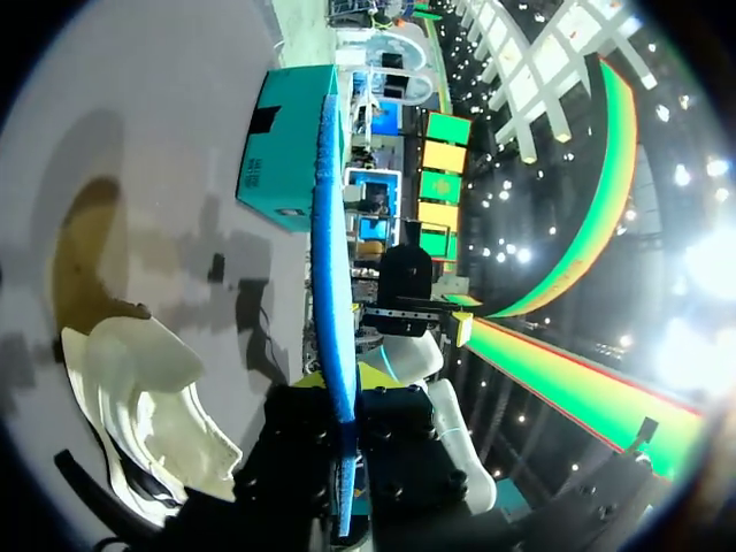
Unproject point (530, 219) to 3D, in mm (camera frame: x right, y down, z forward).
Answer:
(3692, -1219, 4231)

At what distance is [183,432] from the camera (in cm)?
13.1

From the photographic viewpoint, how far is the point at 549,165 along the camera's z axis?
3.525 metres

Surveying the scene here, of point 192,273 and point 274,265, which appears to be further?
point 274,265

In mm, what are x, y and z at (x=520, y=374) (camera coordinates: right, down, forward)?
(3155, 1949, 3746)

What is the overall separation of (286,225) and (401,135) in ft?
22.642

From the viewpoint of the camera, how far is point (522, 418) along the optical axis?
11.949 feet

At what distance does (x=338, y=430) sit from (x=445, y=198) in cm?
731.5

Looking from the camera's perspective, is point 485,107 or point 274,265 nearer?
point 274,265

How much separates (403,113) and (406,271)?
7.553m

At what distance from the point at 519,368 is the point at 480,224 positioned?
3940 millimetres

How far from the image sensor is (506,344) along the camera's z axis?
434.4 cm

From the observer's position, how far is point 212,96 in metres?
0.214

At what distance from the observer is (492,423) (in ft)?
14.522

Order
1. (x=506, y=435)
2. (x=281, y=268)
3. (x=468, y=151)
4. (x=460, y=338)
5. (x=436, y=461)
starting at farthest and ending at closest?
1. (x=468, y=151)
2. (x=506, y=435)
3. (x=281, y=268)
4. (x=460, y=338)
5. (x=436, y=461)

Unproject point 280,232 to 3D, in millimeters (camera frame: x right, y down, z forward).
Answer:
(-209, -111, 606)

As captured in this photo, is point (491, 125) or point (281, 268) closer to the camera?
point (281, 268)

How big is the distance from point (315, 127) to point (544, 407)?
546.9 centimetres

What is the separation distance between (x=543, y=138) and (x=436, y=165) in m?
3.265

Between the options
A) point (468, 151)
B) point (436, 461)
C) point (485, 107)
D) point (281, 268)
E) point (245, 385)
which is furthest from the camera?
point (468, 151)

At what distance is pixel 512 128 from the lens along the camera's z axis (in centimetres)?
400.2

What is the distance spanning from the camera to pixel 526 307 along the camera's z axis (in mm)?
4267

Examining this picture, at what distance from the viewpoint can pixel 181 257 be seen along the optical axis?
233 millimetres
